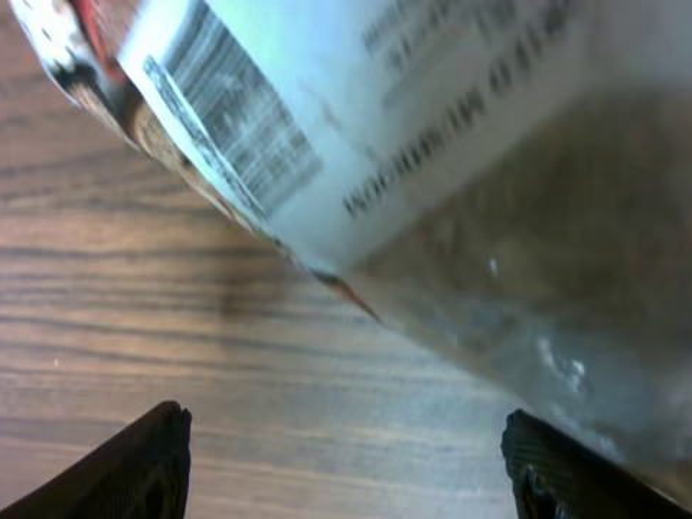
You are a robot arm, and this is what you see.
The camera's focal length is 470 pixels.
Determine the distance from the spot at pixel (129, 349) to the spot at pixel (686, 75).
a) 61 mm
b) 130 mm
c) 275 mm
b

How far back from the lens is the spot at pixel (686, 75)?
a) 42 mm
b) 64 mm
b

Roughly how far is the spot at pixel (152, 336) from the spot at pixel (265, 257) in the actual scene?
a) 43 mm
b) 88 mm
a

I want to know how far the spot at pixel (152, 336) is from the camera.
a) 305 mm
b) 118 mm
c) 490 mm
d) 190 mm
b

For this image, is the spot at pixel (129, 349) less than 70 mm away from the camera?
a) No
b) Yes
a

Has the spot at pixel (265, 257) got more than 200 mm of space between it and the camera?
a) No
b) Yes
a

What's the distance from my viewpoint to the spot at pixel (84, 208)?
a) 226 mm
b) 151 mm
c) 101 mm
d) 67 mm
c

I want to know how far the spot at pixel (159, 345) is from the camera.
a) 51 mm
b) 33 mm
c) 119 mm
d) 78 mm
c

